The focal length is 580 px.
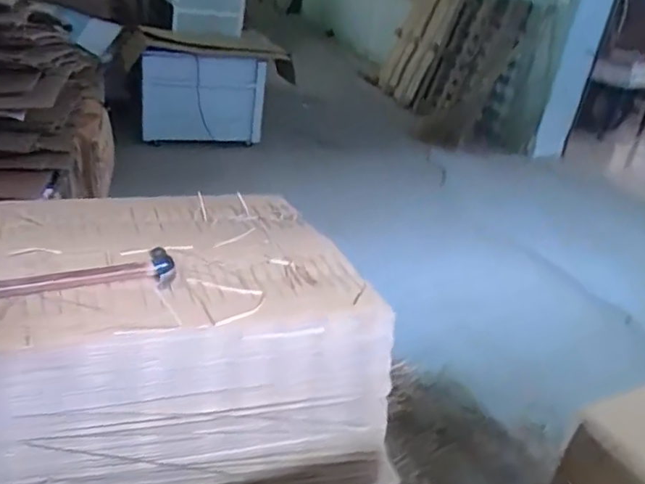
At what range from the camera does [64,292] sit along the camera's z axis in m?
0.756

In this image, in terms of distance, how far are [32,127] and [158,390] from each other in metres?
1.383

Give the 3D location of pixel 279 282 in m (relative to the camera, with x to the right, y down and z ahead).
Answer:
(-0.067, 0.062, 0.880)

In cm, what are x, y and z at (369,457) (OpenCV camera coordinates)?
(6.8, 32.1, 88.7)

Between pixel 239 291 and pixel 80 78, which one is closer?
pixel 239 291

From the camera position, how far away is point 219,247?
920 millimetres

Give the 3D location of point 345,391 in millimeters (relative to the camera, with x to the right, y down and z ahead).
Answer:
(31, 214, 844)

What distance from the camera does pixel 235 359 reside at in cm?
76.8

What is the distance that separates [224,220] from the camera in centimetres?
104.8

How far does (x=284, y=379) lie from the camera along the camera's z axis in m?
0.806

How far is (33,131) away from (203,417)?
4.480 feet

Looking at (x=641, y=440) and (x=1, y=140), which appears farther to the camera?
(x=1, y=140)

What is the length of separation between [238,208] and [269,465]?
1.509 feet

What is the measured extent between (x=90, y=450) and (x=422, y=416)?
128.2 cm

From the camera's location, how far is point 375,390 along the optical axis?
86.5 centimetres

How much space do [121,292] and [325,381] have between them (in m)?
0.312

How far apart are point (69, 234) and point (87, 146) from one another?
179.8 cm

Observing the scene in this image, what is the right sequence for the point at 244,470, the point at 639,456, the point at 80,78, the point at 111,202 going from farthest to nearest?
1. the point at 80,78
2. the point at 639,456
3. the point at 111,202
4. the point at 244,470

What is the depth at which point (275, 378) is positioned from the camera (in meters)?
0.801

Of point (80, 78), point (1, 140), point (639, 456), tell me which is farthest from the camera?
point (80, 78)

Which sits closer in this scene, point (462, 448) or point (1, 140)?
point (1, 140)

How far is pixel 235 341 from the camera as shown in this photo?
2.480 ft

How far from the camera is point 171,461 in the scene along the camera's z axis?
779 millimetres
